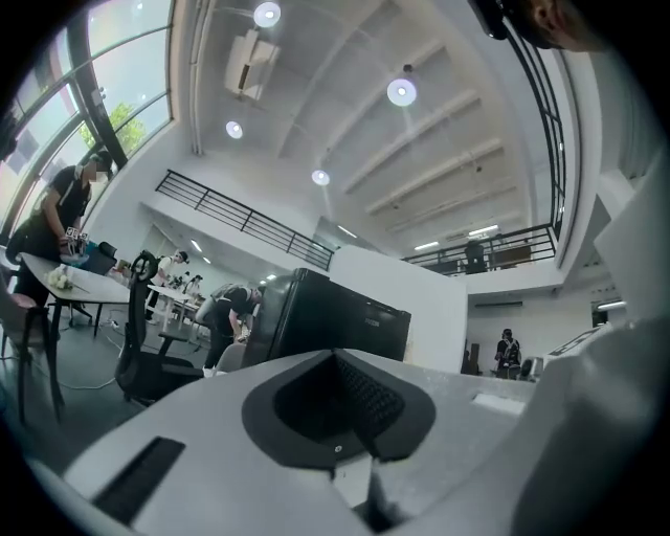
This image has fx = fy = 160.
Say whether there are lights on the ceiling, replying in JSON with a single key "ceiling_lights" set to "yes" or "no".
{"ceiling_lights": "yes"}
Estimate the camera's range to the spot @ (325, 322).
Approximately 32cm
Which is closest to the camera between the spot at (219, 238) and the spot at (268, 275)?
The spot at (219, 238)
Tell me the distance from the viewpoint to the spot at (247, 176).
Approximately 441cm
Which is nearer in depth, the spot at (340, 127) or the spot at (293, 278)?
The spot at (293, 278)
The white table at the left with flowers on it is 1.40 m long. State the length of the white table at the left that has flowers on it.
1.40 m
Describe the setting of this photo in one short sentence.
It is a large, bright indoor workspace with a high white ceiling and an upper level with railings.
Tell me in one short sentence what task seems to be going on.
Several people seem to be working at tables, some of them standing and leaning over.
